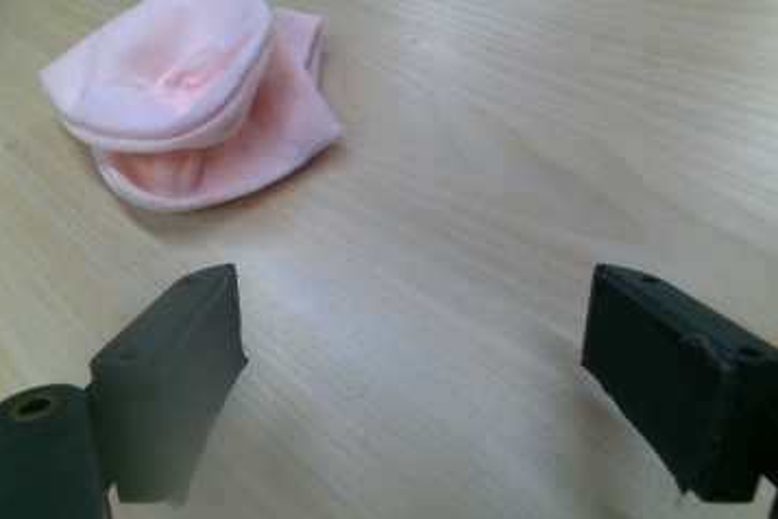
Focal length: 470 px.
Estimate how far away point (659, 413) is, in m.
0.075
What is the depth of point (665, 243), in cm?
12.7
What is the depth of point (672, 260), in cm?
12.4
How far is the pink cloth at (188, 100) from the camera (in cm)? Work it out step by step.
Real size ≈ 9.0 cm
Endpoints: (92, 149), (318, 36)
Apparent size = √((318 − 92)² + (149 − 36)²) = 253 px
Depth = focal length × real size / apparent size = 470 × 9.0 / 253 = 16.7 cm
